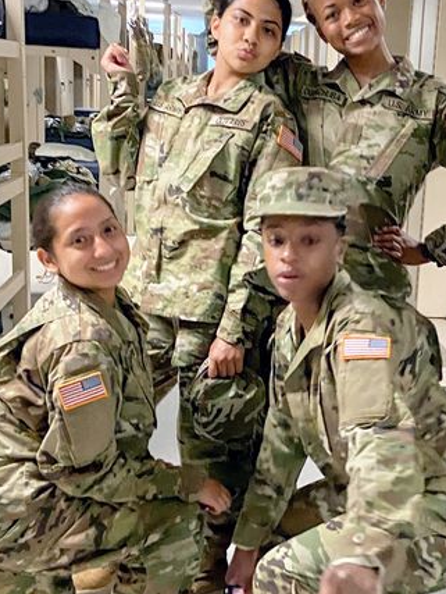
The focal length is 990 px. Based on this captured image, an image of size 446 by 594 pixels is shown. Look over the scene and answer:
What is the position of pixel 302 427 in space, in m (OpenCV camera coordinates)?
(0.17, 0.28, 2.12)

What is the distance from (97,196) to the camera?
2.20 metres

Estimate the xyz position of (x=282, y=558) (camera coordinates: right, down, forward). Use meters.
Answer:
(0.11, 0.49, 1.87)

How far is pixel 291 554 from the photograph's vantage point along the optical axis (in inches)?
73.5

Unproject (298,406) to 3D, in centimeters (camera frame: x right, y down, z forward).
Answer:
(16, 23, 211)

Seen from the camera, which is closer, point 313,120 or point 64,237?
point 64,237

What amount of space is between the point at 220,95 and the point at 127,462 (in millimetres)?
959

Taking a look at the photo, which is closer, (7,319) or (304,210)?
(304,210)

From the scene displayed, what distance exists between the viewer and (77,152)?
634 cm

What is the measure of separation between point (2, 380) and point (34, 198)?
9.31 ft

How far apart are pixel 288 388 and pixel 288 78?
922 millimetres

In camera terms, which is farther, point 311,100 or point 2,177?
point 2,177

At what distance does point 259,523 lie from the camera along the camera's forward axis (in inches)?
86.6

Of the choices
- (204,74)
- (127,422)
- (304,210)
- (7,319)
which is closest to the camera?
(304,210)

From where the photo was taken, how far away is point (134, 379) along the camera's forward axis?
2.25m

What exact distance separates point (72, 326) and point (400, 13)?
6.20 m

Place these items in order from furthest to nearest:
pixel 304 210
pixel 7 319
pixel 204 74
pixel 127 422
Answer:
pixel 7 319, pixel 204 74, pixel 127 422, pixel 304 210

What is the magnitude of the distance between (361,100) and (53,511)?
3.97 ft

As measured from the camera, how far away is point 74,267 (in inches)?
85.5

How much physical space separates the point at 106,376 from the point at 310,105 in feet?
3.07

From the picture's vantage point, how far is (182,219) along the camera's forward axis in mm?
2582

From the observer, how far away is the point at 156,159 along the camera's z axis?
105 inches

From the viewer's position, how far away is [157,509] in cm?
225
